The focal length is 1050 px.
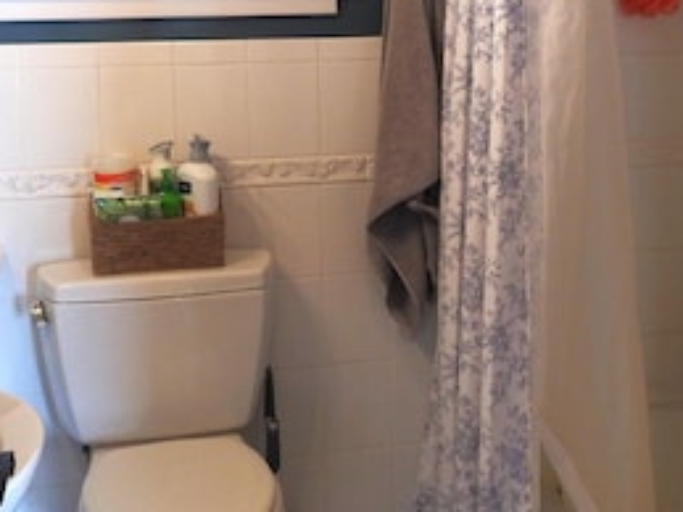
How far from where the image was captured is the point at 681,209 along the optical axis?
8.27 ft

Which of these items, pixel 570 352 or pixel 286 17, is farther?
pixel 286 17

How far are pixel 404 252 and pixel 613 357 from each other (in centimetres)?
60

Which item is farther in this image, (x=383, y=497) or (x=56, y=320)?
(x=383, y=497)

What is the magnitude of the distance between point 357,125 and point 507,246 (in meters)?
0.62

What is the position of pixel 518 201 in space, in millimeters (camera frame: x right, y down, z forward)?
(318, -98, 1872)

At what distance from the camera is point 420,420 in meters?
2.57

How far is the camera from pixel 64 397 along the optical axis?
223 cm

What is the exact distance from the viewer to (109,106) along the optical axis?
2.27 meters

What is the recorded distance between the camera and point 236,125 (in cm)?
233

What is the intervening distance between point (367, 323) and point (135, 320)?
0.57 meters

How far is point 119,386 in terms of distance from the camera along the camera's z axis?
222 cm

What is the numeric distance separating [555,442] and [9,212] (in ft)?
4.00

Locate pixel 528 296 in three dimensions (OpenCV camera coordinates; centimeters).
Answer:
(34, 7, 190)

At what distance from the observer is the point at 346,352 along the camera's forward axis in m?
2.50

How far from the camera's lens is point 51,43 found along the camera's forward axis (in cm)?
222

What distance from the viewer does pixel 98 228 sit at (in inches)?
85.7

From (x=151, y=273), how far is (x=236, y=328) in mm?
207

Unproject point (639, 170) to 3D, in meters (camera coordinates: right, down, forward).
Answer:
(0.72, -0.21, 2.49)

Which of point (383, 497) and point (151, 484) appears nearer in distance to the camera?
point (151, 484)

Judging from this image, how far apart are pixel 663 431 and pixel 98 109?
1.50 meters
